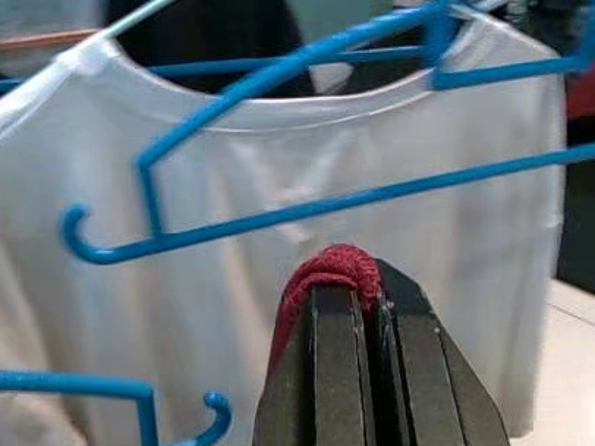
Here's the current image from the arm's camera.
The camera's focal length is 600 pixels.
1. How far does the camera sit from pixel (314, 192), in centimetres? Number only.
33.5
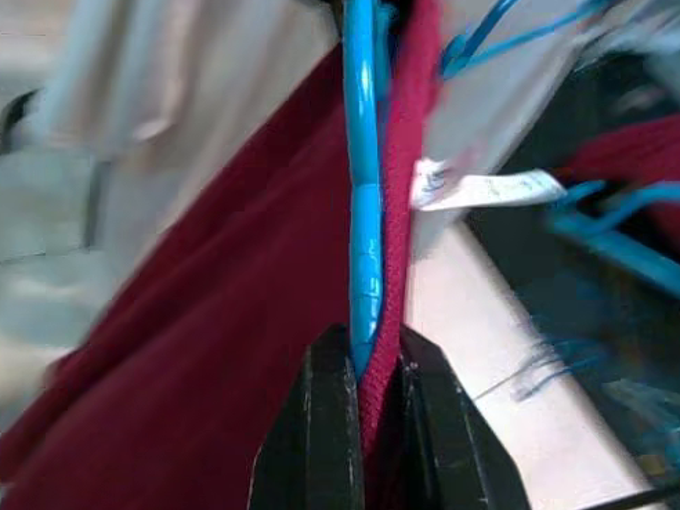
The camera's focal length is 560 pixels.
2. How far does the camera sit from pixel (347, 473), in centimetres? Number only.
6.6
